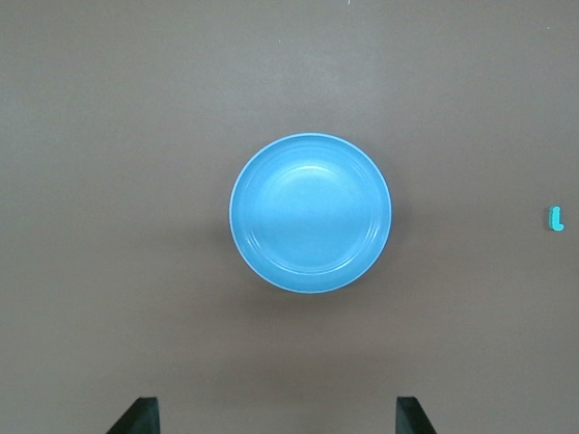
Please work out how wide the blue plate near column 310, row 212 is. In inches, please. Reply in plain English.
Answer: The width across the blue plate near column 310, row 212 works out to 7.8 in.
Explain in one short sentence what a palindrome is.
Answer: A palindrome is a word or phrase that reads the same forwards and backwards, such as "level".
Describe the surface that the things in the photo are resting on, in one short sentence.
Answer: They are resting on a plain, smooth, grey-brown surface.
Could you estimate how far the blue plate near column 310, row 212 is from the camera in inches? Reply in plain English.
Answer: From the lens, the blue plate near column 310, row 212 is about 19.9 in away.
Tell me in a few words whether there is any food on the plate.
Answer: No, it's empty.
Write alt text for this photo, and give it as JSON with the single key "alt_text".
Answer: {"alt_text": "A round blue plate on a plain grey-brown surface, with a small turquoise piece to its right and two dark gripper tips at the bottom edge."}
